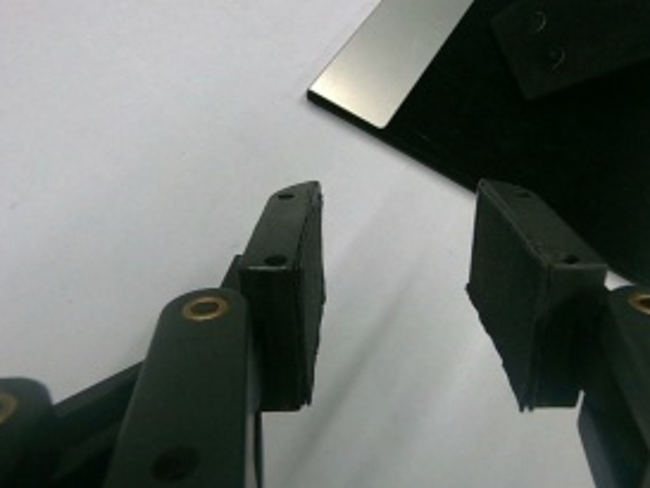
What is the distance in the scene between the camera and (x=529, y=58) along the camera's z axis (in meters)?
0.180

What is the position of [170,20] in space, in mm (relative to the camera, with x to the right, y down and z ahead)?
(-54, -79, 186)

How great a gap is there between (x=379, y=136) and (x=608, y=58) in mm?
82

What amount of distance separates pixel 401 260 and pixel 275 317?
8.0cm

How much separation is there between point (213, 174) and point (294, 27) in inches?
2.68

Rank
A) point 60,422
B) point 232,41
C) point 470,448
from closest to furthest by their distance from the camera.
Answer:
point 60,422
point 470,448
point 232,41

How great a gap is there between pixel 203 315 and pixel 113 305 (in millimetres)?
77

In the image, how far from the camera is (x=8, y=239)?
0.489ft

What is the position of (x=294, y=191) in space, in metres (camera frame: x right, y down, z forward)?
(-0.006, -0.011, 0.109)

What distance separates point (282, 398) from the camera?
0.282ft

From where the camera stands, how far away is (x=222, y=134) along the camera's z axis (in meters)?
0.168

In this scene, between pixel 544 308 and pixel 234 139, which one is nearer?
pixel 544 308

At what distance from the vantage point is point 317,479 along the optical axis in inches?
5.08

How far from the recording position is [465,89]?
0.589 ft

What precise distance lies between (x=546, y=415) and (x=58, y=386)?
0.129 m

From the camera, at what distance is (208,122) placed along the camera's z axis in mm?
170

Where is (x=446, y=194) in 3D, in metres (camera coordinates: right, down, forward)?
(0.040, -0.016, 0.166)

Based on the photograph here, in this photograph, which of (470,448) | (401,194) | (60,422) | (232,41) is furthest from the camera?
(232,41)

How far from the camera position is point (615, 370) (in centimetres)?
6.6

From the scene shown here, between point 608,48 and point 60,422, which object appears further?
point 608,48

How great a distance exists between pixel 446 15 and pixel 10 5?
6.00 inches

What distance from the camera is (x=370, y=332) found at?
0.477 ft

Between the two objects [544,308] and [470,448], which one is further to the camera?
[470,448]
